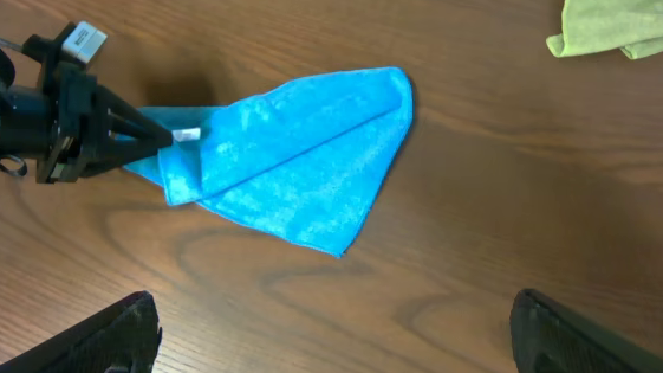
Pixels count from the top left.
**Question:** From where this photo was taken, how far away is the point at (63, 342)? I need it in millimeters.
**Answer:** Approximately 67 mm.

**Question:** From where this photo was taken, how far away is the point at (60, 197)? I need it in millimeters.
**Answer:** Approximately 409 mm.

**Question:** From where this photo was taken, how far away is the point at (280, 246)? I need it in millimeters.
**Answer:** Approximately 387 mm.

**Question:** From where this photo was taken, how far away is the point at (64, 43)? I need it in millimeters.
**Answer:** Approximately 317 mm.

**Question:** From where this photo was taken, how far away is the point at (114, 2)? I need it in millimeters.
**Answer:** Approximately 513 mm.

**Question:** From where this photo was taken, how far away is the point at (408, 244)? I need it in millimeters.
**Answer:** Approximately 387 mm.

